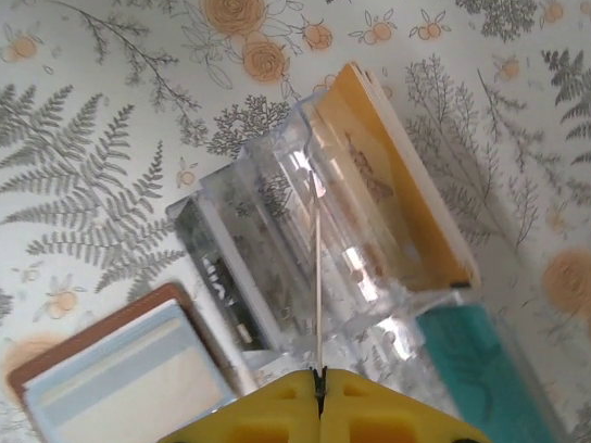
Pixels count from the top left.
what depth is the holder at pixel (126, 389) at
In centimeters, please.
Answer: 23.6
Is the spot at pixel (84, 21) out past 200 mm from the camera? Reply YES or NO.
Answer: YES
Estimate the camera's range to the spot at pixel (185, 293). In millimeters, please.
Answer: 255
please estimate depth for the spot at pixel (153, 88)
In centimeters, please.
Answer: 26.8
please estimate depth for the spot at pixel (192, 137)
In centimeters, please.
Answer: 26.7
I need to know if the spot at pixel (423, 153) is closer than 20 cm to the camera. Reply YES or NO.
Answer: NO
